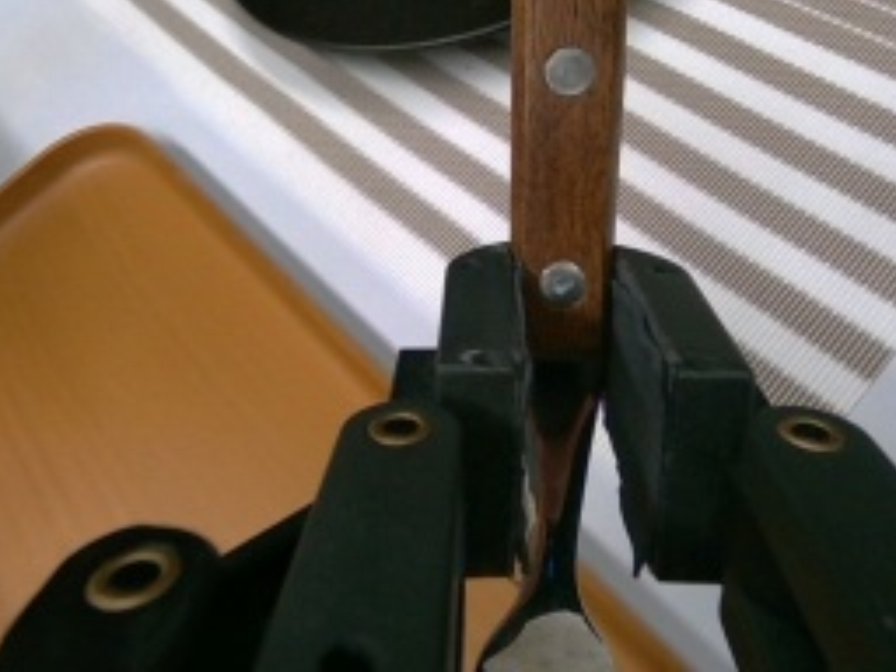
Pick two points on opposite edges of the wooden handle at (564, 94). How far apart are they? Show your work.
True size ≈ 1.2 cm
Endpoints: (513, 94), (622, 96)
Apparent size = √((622 − 513)² + (96 − 94)²) = 109 px
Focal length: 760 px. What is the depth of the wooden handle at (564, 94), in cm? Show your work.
Depth = focal length × true size ÷ apparent size = 760 × 1.2 ÷ 109 = 8.4 cm
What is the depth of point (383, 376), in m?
0.21
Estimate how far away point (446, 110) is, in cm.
27.5
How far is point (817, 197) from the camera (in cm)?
22.3
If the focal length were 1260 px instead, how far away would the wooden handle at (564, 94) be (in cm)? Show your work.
Depth = focal length × true size ÷ apparent size = 1260 × 1.2 ÷ 109 = 13.9 cm
